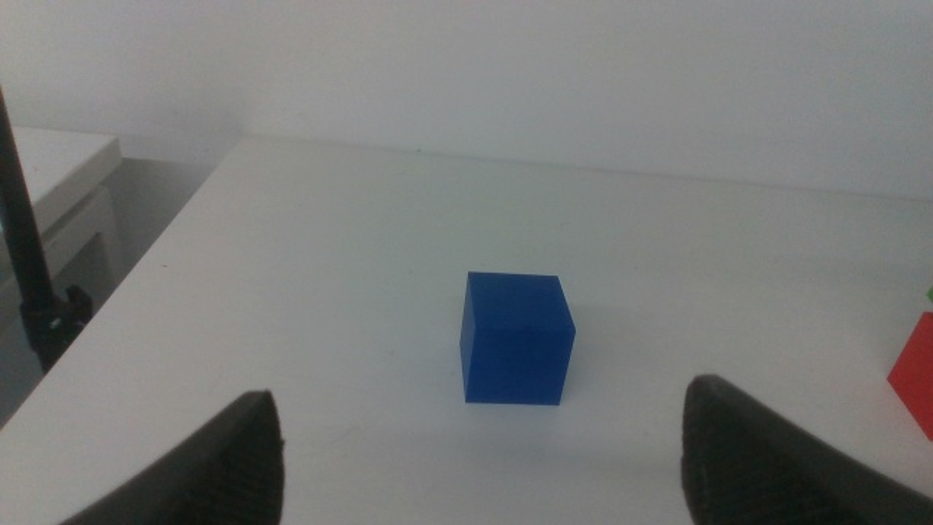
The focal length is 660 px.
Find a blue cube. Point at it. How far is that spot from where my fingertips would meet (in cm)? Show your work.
Where the fingertips would meet: pixel (494, 424), depth ~ 11.9 cm
Blue cube: pixel (513, 339), depth ~ 31.8 cm
Ahead = object depth - fingertip depth = 31.8 - 11.9 = 19.9 cm
Right of the fingertips ~ 1.6 cm
Down from the fingertips ~ 0.7 cm
Total distance = sqrt(ahead**2 + right**2 + down**2) = sqrt(19.9**2 + 1.6**2 + 0.7**2) = 20.0 cm
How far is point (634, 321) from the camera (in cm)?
42.5
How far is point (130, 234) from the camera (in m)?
0.693
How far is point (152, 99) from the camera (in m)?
0.615
